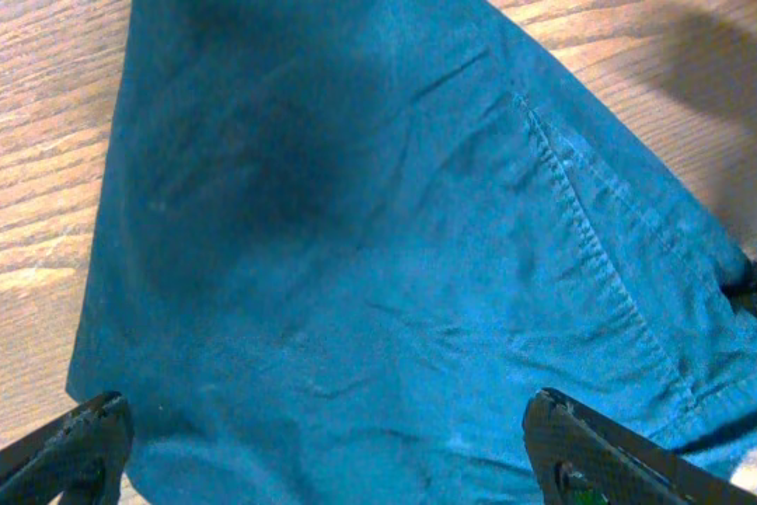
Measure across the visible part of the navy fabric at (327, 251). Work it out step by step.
Real size ≈ 35.2 cm
Edge pixels: (93, 251), (739, 251)
Apparent size = 739 - 93 = 646 px
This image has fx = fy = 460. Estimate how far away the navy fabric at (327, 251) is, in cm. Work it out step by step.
Depth = focal length * real size / apparent size = 460 * 35.2 / 646 = 25.1 cm
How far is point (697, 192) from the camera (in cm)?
25.4
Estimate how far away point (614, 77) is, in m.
0.25
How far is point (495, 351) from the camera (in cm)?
24.7
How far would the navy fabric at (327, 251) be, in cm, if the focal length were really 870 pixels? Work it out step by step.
Depth = focal length * real size / apparent size = 870 * 35.2 / 646 = 47.4 cm
